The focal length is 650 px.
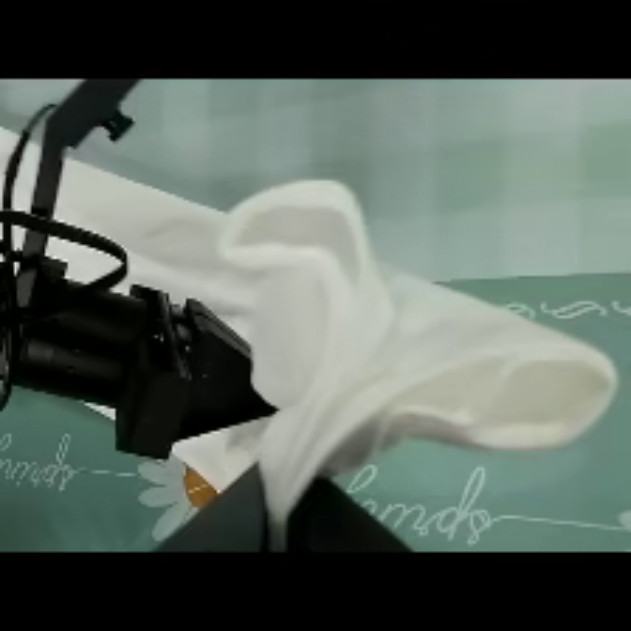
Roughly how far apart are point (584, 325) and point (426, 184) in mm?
120

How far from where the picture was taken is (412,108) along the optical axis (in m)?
0.387

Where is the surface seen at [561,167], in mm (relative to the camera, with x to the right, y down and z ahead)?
(156, -99, 351)

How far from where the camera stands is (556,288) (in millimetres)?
352

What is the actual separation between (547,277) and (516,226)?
1.31 inches

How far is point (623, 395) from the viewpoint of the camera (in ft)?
1.112

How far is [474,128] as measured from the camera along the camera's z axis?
1.217 ft

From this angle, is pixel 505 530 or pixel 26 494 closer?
pixel 505 530

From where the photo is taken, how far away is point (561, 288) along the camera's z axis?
35.1cm

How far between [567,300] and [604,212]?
4.9cm

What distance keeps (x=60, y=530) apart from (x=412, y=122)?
15.66 inches

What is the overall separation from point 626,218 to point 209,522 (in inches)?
11.72

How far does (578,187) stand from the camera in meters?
0.347

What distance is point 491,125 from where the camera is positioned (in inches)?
14.45

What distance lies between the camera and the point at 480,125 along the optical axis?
370mm

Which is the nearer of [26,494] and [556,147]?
[556,147]

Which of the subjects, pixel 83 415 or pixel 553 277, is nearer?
pixel 553 277

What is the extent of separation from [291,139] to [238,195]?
5.2 centimetres

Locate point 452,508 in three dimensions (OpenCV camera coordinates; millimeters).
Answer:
(104, 93, 378)

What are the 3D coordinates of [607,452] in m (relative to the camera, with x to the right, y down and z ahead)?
(0.176, 0.054, 0.343)

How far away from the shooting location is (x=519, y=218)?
14.19 inches
